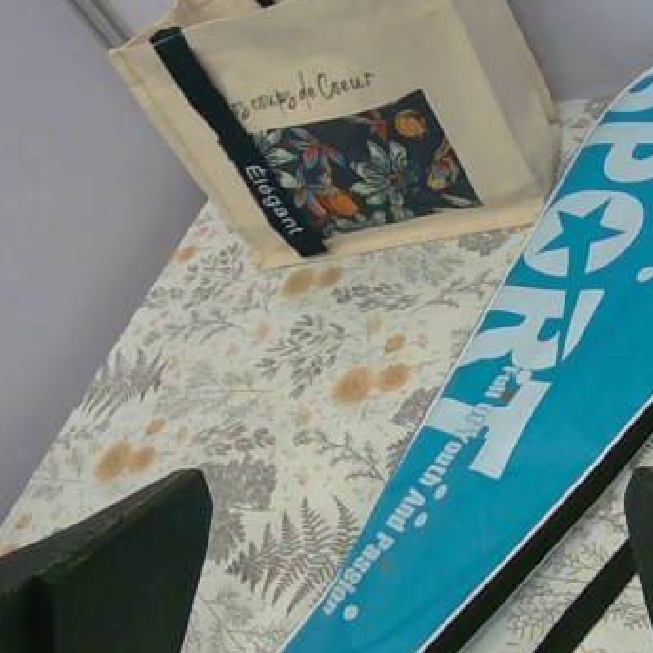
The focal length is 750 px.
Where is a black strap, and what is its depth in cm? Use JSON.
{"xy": [174, 52], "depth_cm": 63.3}
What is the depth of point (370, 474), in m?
0.604
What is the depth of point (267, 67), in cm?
61.7
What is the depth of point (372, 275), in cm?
74.7
